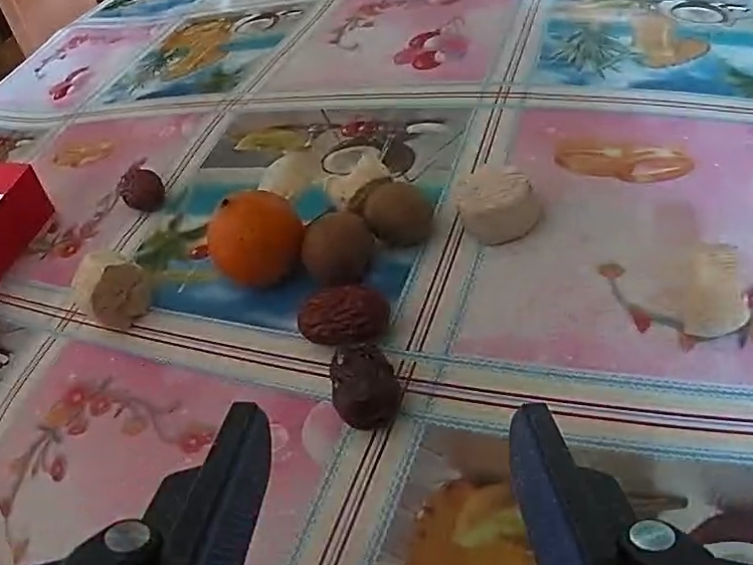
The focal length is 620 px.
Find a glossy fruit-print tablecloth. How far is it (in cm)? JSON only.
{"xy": [648, 220], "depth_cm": 19.6}
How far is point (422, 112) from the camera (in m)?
0.270
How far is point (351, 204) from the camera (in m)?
0.213
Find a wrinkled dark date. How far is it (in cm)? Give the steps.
Position in the image: (363, 386)
Opposite edges: (363, 348), (370, 431)
Size in the image = √((370 − 363)² + (431 − 348)²) = 83 px
Physical size ≈ 2.2 cm
Depth = focal length × physical size / size in the image = 620 × 2.2 / 83 = 16.4 cm
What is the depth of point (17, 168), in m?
0.271
